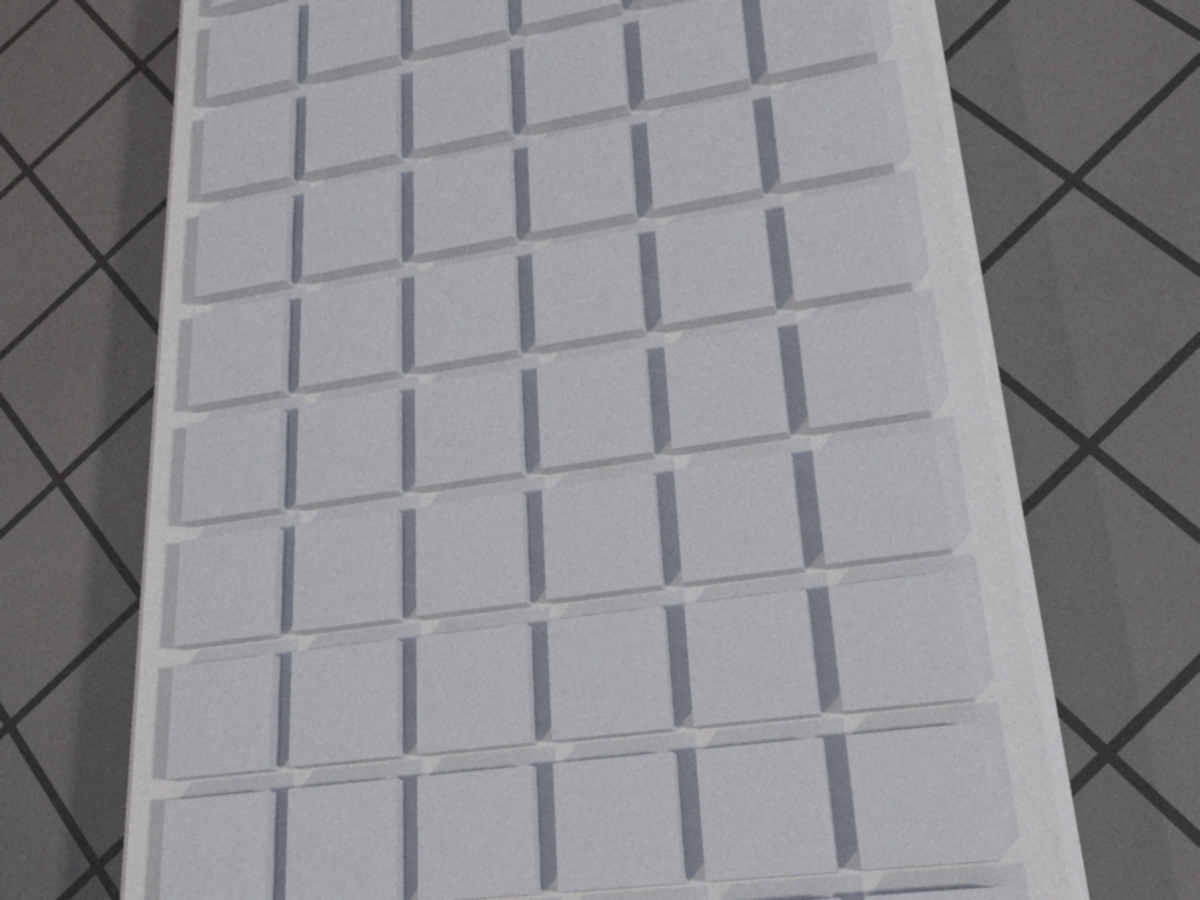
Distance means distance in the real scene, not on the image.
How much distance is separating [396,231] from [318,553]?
52 millimetres

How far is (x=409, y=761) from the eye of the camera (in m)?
0.188

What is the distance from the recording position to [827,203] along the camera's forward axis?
0.195m

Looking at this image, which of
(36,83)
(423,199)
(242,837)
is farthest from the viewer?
(36,83)

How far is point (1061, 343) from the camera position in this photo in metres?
0.197

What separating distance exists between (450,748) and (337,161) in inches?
3.83

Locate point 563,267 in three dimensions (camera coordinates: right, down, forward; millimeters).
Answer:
(-5, -27, 204)

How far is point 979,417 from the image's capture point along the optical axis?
0.597 feet

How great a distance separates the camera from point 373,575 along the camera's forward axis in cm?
19.5

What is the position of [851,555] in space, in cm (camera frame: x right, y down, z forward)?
(3.2, 1.4, 17.7)

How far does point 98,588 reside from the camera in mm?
227

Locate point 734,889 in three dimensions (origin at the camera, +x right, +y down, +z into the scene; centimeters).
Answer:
(1.7, 5.5, 17.0)

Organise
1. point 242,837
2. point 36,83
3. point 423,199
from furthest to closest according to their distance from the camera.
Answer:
point 36,83 > point 423,199 > point 242,837

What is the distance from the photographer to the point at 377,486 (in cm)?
20.0

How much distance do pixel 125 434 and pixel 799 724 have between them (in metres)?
0.129

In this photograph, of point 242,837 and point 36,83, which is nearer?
point 242,837

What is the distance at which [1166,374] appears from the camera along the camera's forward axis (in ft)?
0.627

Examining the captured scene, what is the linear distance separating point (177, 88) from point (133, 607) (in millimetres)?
91

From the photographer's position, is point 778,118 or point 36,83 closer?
point 778,118

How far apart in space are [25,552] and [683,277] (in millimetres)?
123

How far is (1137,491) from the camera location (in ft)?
0.613
